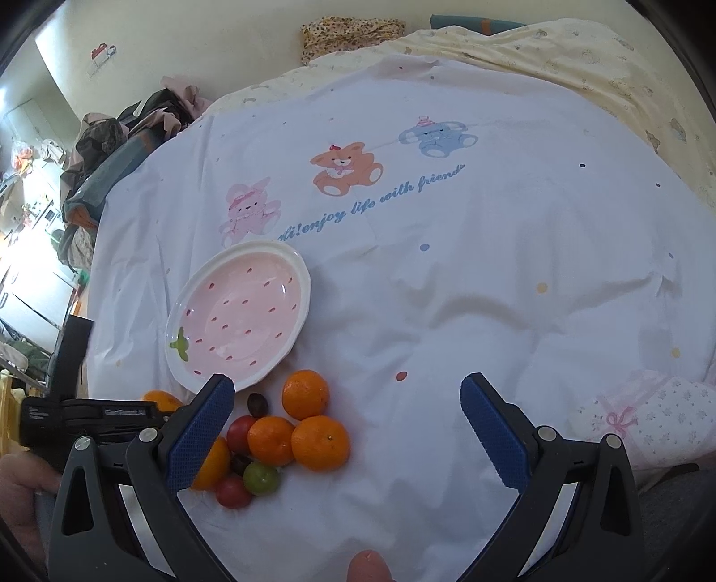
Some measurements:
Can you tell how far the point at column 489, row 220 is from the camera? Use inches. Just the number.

10.4

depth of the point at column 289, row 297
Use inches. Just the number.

11.8

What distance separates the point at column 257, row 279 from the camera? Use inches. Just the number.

13.0

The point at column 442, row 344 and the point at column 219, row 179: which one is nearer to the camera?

point at column 442, row 344

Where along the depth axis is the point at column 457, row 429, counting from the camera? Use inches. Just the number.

6.8

